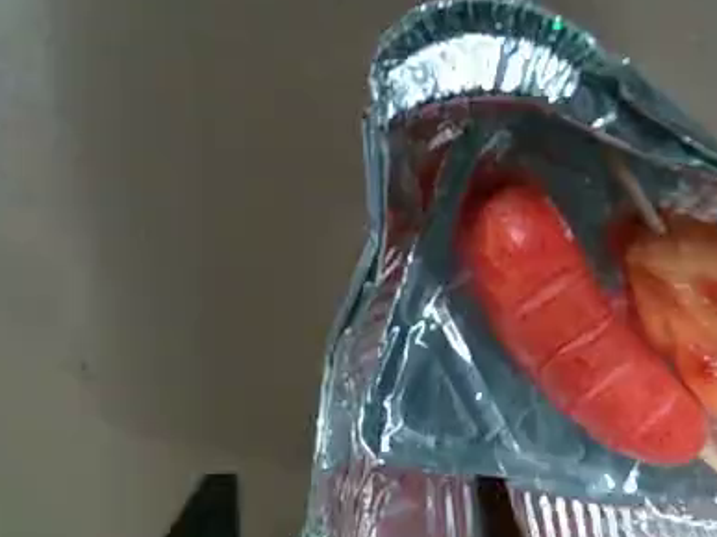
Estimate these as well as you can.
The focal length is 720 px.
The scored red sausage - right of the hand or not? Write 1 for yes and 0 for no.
1
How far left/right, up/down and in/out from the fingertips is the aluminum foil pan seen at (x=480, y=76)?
0.024 metres right; 0.090 metres up; 0.014 metres back
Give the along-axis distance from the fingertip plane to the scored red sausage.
about 0.028 metres
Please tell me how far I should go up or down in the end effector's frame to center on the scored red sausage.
0.040 metres up
